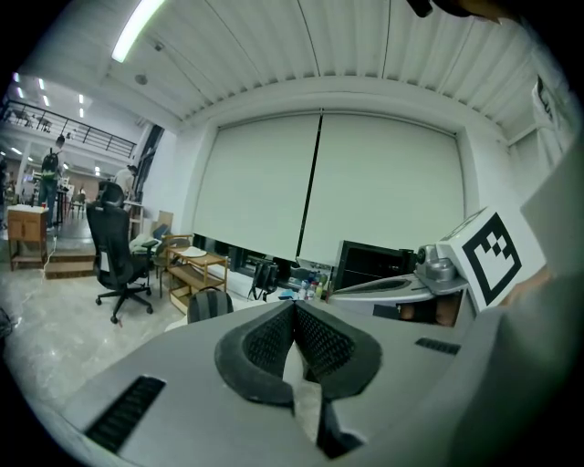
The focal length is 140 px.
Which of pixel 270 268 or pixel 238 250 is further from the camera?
pixel 238 250

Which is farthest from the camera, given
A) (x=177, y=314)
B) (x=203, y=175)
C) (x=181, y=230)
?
(x=203, y=175)

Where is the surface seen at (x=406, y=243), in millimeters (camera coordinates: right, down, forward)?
(1050, 98, 1076)

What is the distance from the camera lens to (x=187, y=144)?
5.944 feet

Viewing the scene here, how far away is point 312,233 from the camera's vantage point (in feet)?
4.398

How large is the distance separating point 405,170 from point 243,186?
181.9cm

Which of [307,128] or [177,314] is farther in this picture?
[307,128]

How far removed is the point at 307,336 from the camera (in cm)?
8.4

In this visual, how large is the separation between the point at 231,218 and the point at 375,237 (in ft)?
5.321

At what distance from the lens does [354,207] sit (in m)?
1.234

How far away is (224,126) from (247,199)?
4.965ft

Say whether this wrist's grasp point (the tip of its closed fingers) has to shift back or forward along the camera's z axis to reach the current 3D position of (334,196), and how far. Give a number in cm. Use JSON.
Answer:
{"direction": "forward", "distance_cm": 118.2}

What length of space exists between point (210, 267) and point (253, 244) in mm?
716

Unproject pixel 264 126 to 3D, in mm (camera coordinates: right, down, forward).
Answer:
(-400, -1441, 1576)

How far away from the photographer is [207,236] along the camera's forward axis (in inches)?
69.00

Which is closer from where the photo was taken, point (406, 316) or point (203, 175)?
point (406, 316)

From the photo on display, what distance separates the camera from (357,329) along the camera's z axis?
0.063 metres

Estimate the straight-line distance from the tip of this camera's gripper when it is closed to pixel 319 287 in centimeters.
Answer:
130.7

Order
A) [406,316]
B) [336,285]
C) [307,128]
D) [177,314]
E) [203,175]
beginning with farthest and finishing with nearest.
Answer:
1. [203,175]
2. [307,128]
3. [177,314]
4. [336,285]
5. [406,316]

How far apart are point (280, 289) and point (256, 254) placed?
61.7 centimetres

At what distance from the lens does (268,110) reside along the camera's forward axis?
58.20 inches

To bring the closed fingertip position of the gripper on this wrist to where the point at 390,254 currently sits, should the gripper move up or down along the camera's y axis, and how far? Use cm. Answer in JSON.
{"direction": "down", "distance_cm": 6.7}

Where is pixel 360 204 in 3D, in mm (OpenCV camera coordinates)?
(635, -264, 1218)

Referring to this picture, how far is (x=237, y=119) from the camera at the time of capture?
1.666 metres

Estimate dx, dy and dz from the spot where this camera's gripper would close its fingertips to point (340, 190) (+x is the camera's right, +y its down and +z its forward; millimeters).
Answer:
(451, -468, 1167)

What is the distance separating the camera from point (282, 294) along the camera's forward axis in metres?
1.313

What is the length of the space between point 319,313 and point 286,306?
0.027m
